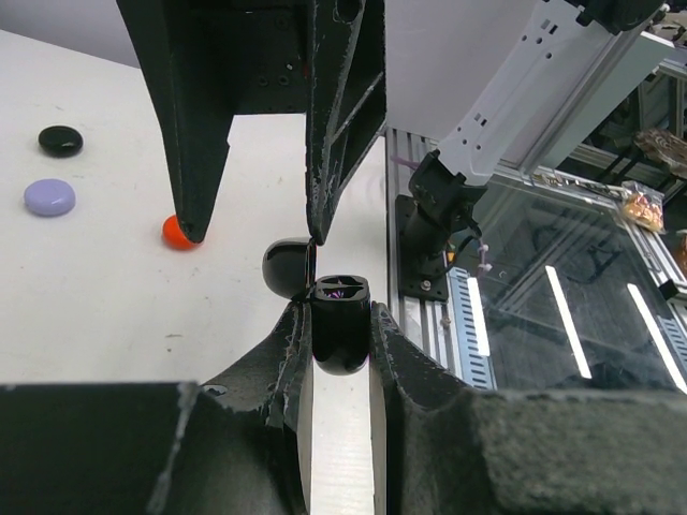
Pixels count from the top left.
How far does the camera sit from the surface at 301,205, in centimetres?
~60.7 cm
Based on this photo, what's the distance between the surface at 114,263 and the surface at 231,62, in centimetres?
~35.7 cm
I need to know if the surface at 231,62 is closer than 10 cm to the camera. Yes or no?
no
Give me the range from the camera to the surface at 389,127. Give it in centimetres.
~82.3 cm
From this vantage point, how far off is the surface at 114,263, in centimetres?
~46.2 cm
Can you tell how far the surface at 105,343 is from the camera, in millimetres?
~404 mm
